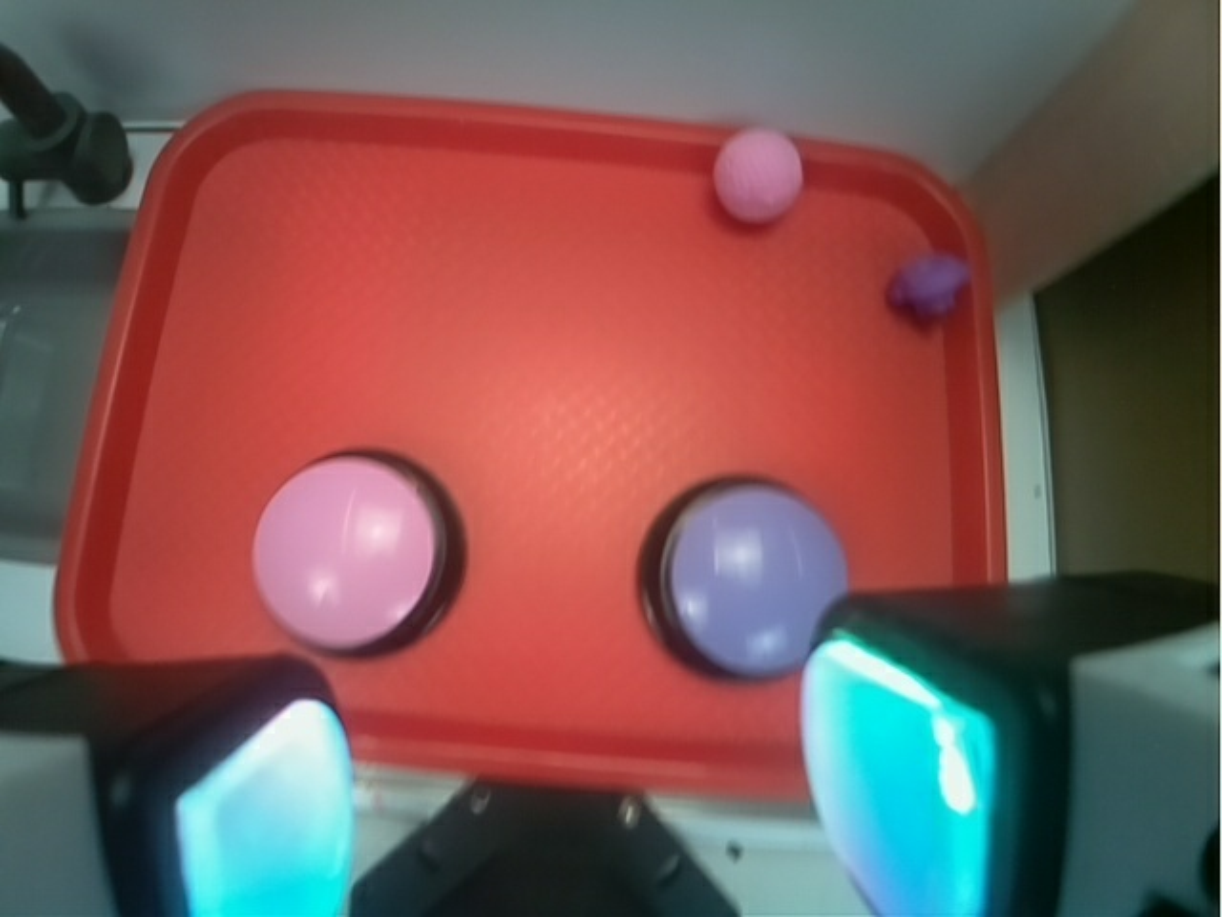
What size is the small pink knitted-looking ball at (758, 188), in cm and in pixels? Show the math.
True size ≈ 4.2 cm
Opposite edges: (758, 128), (758, 222)
Size in pixels = 222 - 128 = 94 px
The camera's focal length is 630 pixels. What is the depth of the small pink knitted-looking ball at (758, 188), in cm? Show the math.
Depth = focal length * true size / size in pixels = 630 * 4.2 / 94 = 28.1 cm
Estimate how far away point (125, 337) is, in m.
0.276
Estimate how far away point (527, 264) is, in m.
0.302
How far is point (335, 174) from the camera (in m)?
0.305
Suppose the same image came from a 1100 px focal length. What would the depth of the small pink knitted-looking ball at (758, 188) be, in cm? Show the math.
Depth = focal length * true size / size in pixels = 1100 * 4.2 / 94 = 49.1 cm
